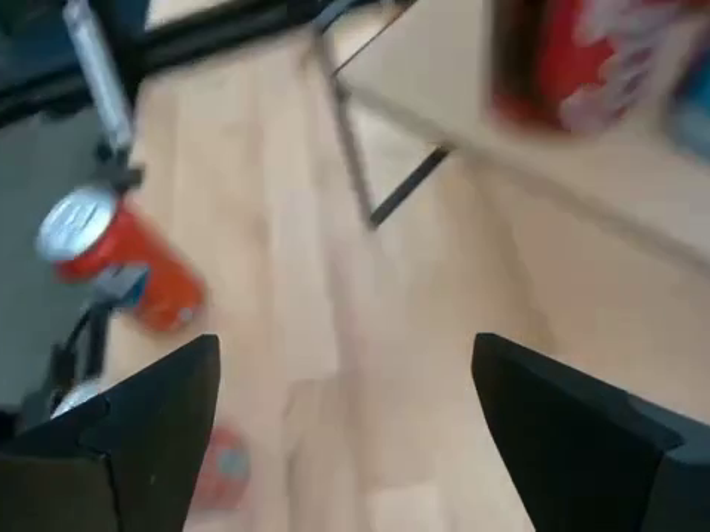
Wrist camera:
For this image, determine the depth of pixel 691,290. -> 12.7 in
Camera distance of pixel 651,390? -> 11.8 in
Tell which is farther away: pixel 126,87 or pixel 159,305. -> pixel 126,87
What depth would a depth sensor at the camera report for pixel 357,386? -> 13.0 in
